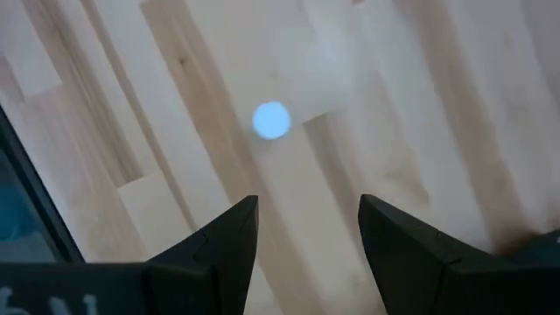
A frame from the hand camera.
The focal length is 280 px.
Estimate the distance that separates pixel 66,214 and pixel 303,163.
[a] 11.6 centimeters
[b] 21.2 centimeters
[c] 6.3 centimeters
b
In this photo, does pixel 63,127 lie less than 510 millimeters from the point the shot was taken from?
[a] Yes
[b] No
a
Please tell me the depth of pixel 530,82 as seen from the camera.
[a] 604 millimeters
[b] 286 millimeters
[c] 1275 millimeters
b
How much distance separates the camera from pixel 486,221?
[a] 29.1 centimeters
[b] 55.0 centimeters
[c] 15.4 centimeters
a
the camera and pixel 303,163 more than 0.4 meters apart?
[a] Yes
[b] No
b
